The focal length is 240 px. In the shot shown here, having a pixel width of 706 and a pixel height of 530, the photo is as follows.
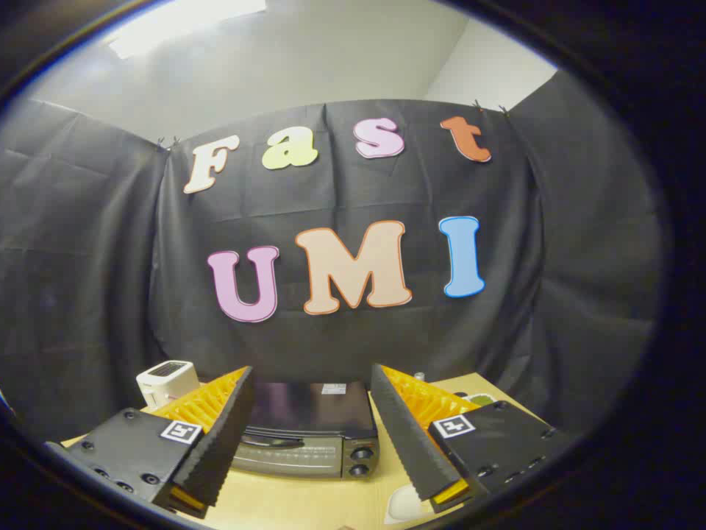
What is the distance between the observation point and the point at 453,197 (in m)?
0.764

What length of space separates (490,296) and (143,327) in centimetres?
134.4

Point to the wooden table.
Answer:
(296, 503)

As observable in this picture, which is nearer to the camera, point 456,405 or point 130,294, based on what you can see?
point 456,405

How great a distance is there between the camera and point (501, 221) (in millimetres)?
752

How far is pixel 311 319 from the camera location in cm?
75.1

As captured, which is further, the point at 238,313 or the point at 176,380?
the point at 238,313

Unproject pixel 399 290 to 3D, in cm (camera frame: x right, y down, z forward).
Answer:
(14.9, 9.0, 74.8)

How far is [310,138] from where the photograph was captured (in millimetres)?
815

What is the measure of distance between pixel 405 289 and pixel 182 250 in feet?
2.834

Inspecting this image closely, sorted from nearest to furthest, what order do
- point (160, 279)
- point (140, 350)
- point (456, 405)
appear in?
1. point (456, 405)
2. point (140, 350)
3. point (160, 279)

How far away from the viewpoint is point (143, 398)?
0.532 meters

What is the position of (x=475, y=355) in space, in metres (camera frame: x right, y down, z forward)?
(0.457, 0.359, 0.732)

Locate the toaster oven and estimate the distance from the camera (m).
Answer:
(310,435), 0.271 m

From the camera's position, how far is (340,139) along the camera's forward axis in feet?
2.640

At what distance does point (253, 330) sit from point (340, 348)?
31.4 centimetres

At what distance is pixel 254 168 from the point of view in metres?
0.812

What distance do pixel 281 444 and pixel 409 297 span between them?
23.74 inches

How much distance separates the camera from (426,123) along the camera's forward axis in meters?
0.794

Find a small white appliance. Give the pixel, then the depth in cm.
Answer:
(168,381), 43.6 cm
